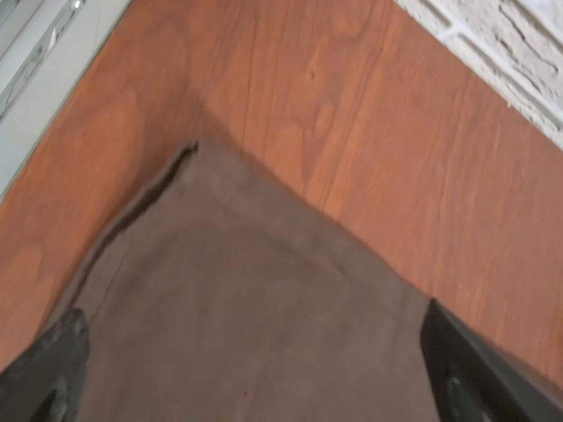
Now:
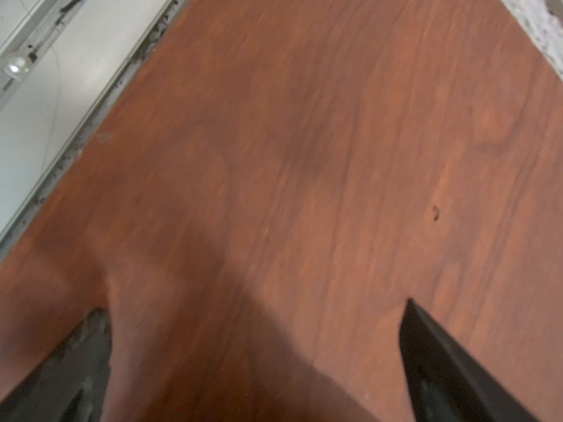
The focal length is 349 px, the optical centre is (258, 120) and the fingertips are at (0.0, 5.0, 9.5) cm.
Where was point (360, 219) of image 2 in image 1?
[264, 74]
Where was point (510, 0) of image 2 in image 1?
out of view
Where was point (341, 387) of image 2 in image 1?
[261, 162]
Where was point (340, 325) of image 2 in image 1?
[257, 128]
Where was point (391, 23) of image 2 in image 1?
out of view
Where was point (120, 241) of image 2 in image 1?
[134, 72]
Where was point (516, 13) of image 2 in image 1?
out of view
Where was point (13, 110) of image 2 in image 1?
[75, 25]
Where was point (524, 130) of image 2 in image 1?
[371, 31]
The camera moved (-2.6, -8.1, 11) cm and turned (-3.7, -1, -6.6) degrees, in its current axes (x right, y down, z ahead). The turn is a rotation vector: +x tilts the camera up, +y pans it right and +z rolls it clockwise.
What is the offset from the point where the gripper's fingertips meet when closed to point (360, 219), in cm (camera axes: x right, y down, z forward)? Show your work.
Same point in image 1: (264, 74)
Lens distortion: small
Corrected for the turn = (264, 74) rotated by (3.7, 1, 6.6) degrees = (277, 52)
Shift in y = 52 − 219 = -167 px
Pixels from centre = 52 − 120 = -68 px
Depth = (focal length × move down − pixels from centre × move ahead) / shift = (349 × (-8.1) − (-68) × 11) / (-167) = (-2826.9 − (-748)) / (-167) = -2078.9 / (-167) = 12.4 cm
Right of the camera ≈ 3.7 cm
Down from the camera ≈ 3.3 cm
Offset = (right, down, depth) − fingertips = (3.7, 3.3, 12.4) − (0.0, 5.0, 9.5) = (3.7, -1.7, 2.9) cm
Would closing now pinch that exact spot? no
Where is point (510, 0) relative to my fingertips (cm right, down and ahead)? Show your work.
Same point in image 1: out of view, so can't triangulate
Depth by eye ≈ 16.1 cm
Right of the camera ≈ 11.7 cm
Down from the camera ≈ -5.2 cm
Offset = (right, down, depth) − fingertips = (11.7, -5.2, 16.1) − (0.0, 5.0, 9.5) = (11.7, -10.2, 6.6) cm
Would closing now pinch that exact spot? no
